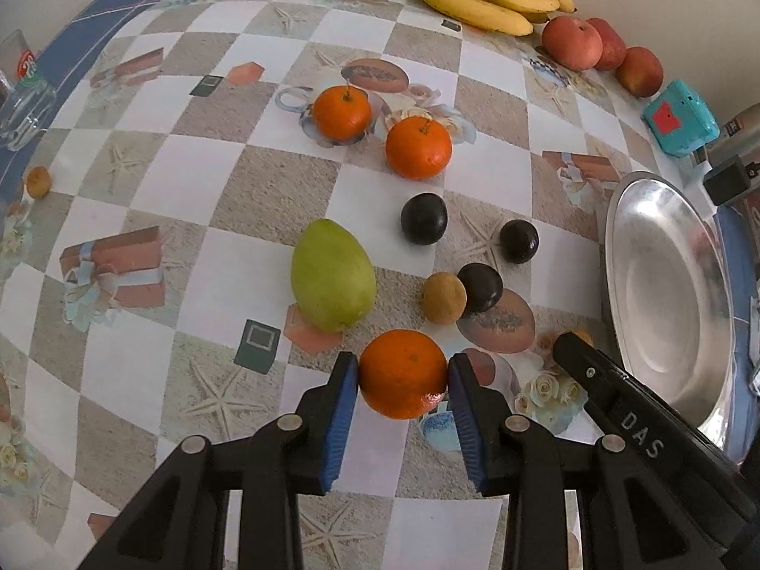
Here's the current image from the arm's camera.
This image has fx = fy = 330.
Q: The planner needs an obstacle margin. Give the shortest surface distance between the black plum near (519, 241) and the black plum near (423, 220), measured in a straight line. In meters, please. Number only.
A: 0.041
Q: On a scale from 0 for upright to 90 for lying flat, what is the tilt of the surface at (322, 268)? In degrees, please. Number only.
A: 79
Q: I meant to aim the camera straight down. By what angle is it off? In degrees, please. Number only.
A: 17
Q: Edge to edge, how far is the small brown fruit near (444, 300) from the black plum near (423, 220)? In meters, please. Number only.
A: 0.020
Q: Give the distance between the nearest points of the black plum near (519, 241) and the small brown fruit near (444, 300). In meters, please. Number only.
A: 0.044
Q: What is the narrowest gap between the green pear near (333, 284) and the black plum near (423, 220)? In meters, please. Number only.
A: 0.035
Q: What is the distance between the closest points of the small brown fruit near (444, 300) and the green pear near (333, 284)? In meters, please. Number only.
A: 0.028
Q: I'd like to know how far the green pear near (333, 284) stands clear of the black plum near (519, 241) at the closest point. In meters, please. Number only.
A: 0.086
